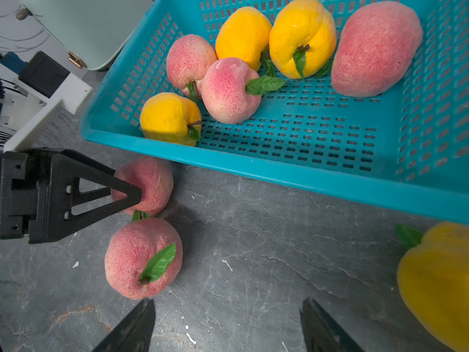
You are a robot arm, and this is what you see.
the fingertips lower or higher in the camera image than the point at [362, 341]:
higher
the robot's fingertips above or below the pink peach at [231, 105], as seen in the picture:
below
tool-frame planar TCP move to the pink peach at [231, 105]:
0.1 centimeters to the right / 5.3 centimeters up
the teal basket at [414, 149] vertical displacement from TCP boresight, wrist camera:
3.3 centimeters up
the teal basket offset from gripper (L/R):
15.3 centimeters to the right
